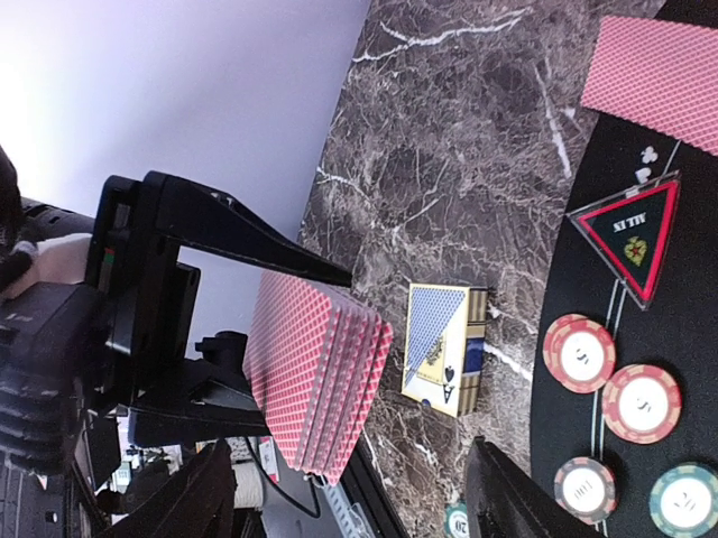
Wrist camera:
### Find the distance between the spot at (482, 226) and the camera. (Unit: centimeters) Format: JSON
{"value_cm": 26.1}

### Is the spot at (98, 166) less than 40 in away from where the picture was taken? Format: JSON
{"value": true}

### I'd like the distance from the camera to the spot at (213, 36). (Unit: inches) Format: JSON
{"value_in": 16.6}

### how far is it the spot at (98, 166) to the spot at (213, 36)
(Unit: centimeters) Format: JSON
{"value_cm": 23.7}

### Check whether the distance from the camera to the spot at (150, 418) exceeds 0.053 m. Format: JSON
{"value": true}

